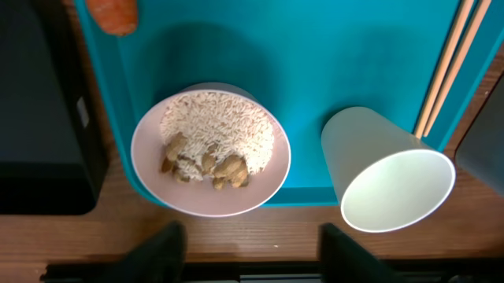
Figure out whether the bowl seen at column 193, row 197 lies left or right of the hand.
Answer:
left
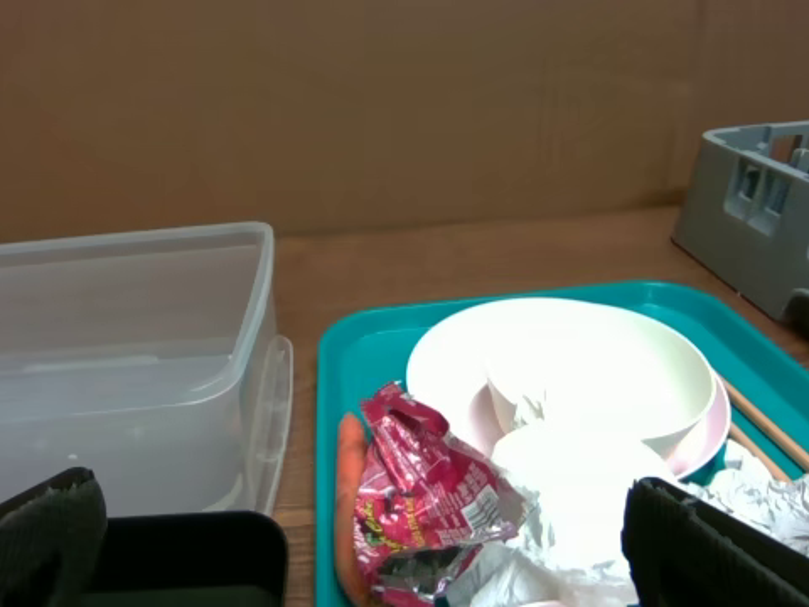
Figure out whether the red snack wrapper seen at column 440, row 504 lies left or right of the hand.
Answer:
right
